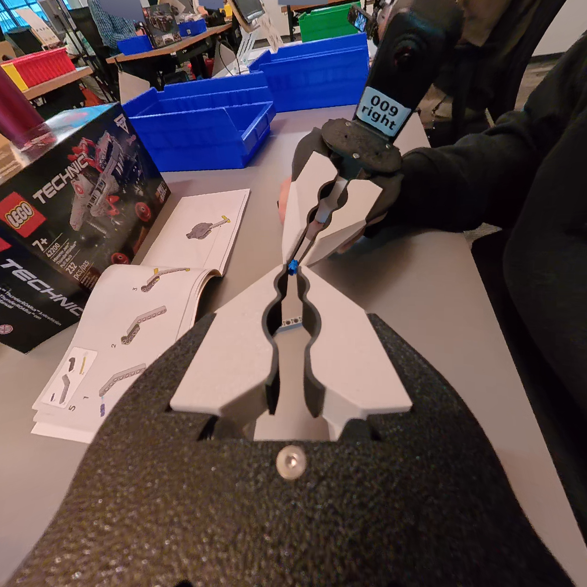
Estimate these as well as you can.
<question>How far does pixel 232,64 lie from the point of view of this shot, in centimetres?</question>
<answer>109.5 centimetres</answer>
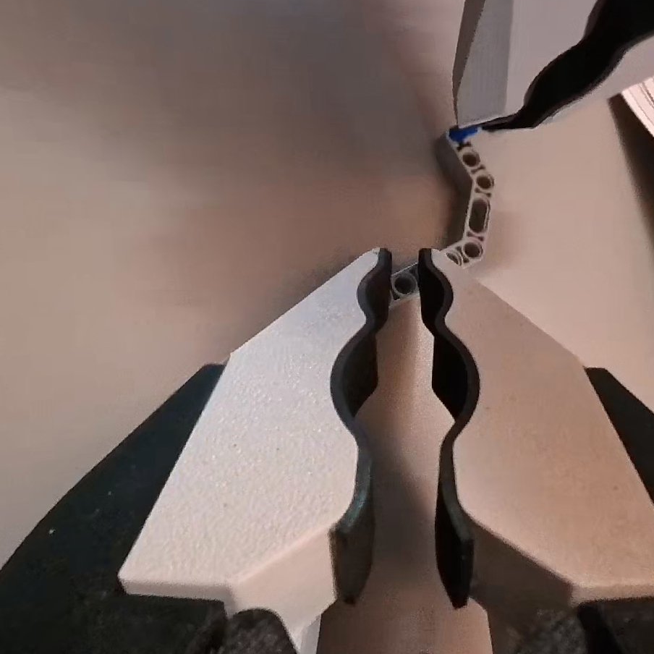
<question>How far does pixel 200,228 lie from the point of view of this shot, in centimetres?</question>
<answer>14.9 centimetres</answer>
